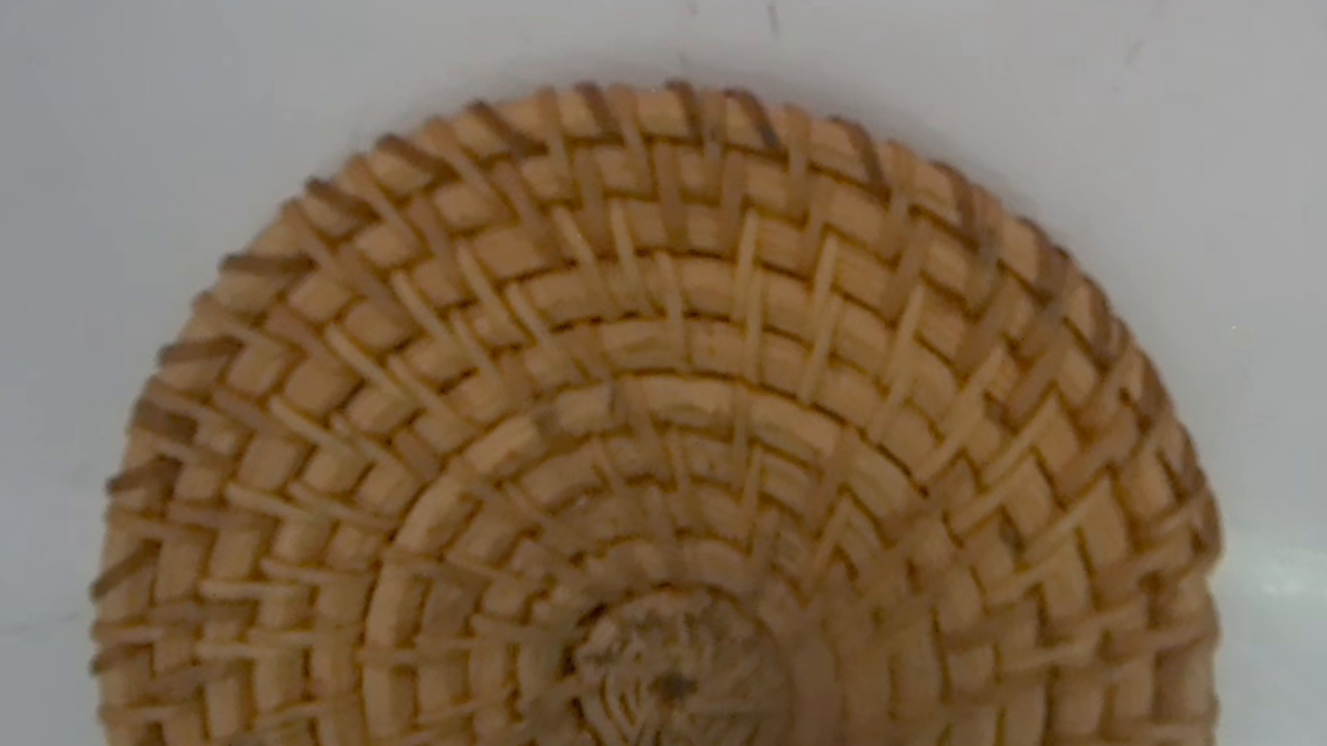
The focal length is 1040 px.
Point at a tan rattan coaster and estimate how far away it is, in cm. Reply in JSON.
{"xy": [661, 484], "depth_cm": 9.5}
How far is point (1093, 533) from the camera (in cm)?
9.5
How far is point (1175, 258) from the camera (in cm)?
9.6
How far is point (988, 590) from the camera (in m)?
0.096
